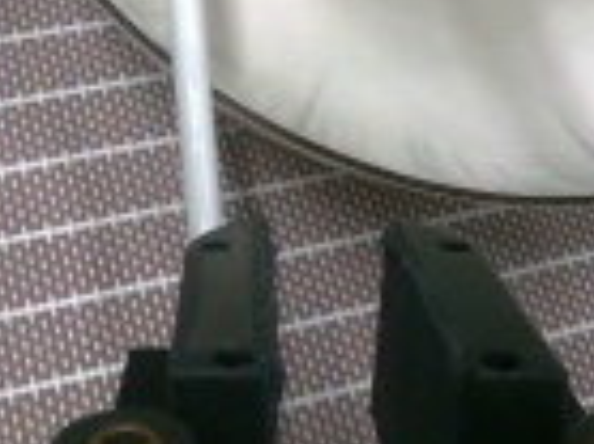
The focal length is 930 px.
Q1. Estimate the distance between the camera and the surface at (x=126, y=117).
A1. 16.6 cm

Q2. Camera distance of the surface at (x=279, y=78)?
A2. 16.5 cm

Q3. How far into the scene is the surface at (x=301, y=241), counting from the camera?
A3. 16.5 cm

Q4. Between the surface at (x=279, y=78) and the surface at (x=108, y=300), what's the distance?
A4. 4.9 cm

Q5. Estimate depth: the surface at (x=579, y=177).
A5. 15.5 cm

Q6. The surface at (x=108, y=300) and the surface at (x=587, y=44): which one is nearer to the camera?
A6. the surface at (x=108, y=300)

Q7. Roughly how far is the surface at (x=579, y=177) from the surface at (x=587, y=44) in the actual scene?
A7. 4.0 cm

Q8. Say the depth of the surface at (x=147, y=339).
A8. 15.3 cm

